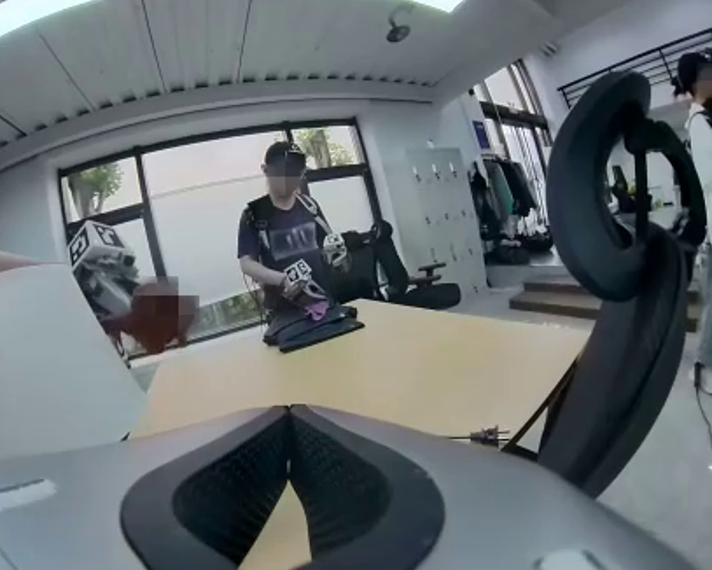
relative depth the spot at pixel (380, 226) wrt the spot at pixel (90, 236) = 2.04 m.
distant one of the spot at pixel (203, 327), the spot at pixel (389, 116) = The spot at pixel (389, 116).
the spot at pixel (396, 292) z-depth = 2.25 m.
